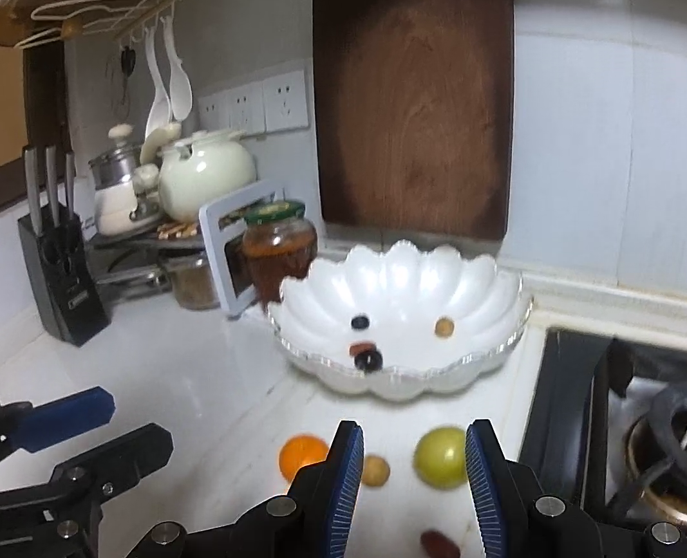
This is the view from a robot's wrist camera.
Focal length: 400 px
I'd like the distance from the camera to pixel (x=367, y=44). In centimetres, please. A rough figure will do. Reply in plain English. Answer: The camera is separated from pixel (x=367, y=44) by 45 centimetres.
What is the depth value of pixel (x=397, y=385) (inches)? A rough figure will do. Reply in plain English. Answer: Relative to the camera, pixel (x=397, y=385) sits at a depth of 12 inches.
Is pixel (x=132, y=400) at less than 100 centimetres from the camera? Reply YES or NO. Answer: YES
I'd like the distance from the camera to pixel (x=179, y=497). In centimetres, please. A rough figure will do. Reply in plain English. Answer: In camera coordinates, pixel (x=179, y=497) has a depth of 29 centimetres.
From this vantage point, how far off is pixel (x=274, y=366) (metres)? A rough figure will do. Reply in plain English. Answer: Seen from the camera, pixel (x=274, y=366) lies at a depth of 0.45 metres.
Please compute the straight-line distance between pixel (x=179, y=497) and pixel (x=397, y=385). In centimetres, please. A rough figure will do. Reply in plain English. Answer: Between pixel (x=179, y=497) and pixel (x=397, y=385), the distance is 22 centimetres.
